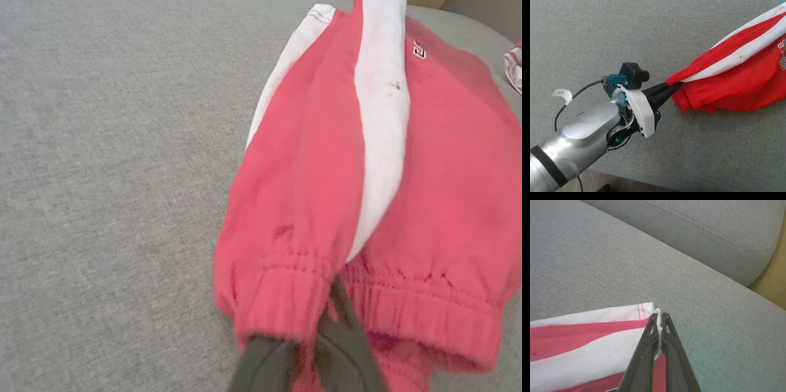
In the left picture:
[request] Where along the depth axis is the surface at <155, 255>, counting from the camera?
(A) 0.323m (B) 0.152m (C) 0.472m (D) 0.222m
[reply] B
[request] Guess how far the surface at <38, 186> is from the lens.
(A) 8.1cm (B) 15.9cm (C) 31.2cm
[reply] B
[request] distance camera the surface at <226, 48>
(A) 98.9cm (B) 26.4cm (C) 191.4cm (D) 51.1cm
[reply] B
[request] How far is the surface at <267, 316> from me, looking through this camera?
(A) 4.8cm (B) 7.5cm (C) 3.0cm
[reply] B
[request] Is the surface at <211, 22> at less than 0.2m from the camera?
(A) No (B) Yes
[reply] A
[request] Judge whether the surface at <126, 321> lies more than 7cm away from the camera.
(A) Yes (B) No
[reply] A
